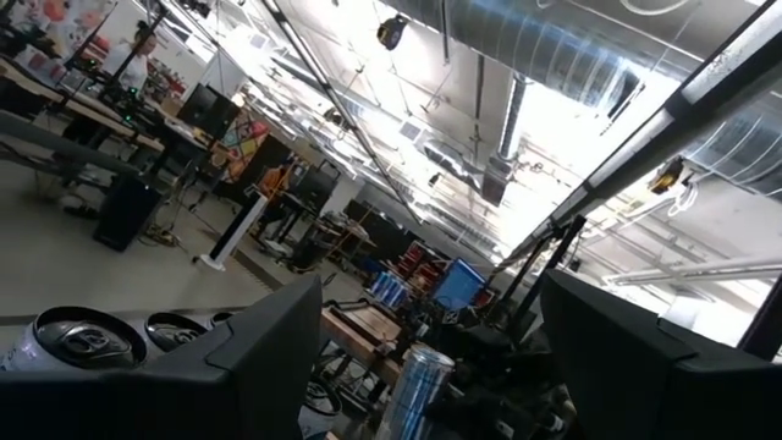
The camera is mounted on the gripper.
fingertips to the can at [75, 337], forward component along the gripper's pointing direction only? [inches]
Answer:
2.7 inches
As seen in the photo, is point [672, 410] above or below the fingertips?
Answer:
Below
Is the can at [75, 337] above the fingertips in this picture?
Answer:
No
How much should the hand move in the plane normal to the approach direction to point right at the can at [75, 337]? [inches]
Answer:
Left: 6.8 inches and down: 2.6 inches
